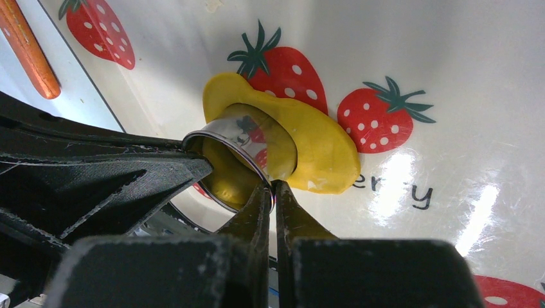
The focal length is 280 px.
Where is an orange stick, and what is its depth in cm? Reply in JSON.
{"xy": [27, 46], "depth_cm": 24.6}
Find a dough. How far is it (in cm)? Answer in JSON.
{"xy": [324, 151], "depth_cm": 14.0}
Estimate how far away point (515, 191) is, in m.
0.107
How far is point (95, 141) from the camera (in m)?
0.138
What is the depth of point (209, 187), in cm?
16.8
